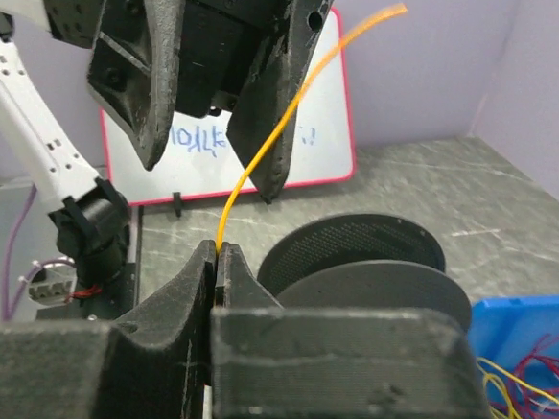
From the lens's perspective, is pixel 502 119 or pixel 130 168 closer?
pixel 130 168

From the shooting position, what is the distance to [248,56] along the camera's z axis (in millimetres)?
199

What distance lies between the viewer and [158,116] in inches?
5.69

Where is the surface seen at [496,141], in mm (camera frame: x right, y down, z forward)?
(438, -139, 889)

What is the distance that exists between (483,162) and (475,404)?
0.905 meters

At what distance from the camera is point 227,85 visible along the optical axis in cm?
20.3

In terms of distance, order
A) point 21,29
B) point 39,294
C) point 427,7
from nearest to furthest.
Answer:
point 39,294
point 21,29
point 427,7

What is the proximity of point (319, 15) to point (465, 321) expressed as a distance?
0.325 meters

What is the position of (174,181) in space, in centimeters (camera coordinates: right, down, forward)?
(-17.8, -4.7, 68.4)

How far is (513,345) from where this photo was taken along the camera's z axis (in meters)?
0.472

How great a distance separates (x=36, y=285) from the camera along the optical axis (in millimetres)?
546

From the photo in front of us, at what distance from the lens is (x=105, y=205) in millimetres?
491

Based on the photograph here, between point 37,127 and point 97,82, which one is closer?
point 97,82

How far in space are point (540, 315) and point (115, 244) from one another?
0.493m

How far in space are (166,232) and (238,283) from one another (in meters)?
0.585

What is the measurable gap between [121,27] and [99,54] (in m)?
0.015

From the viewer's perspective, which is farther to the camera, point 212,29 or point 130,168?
point 130,168

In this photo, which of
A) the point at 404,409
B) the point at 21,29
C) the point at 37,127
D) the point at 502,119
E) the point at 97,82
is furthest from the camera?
the point at 502,119

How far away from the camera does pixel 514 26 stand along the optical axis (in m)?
0.808

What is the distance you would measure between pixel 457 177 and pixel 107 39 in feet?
2.472

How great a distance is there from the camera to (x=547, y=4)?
734 millimetres

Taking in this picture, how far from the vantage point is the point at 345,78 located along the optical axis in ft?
2.372

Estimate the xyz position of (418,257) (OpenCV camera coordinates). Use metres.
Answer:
(0.137, 0.048, 0.433)
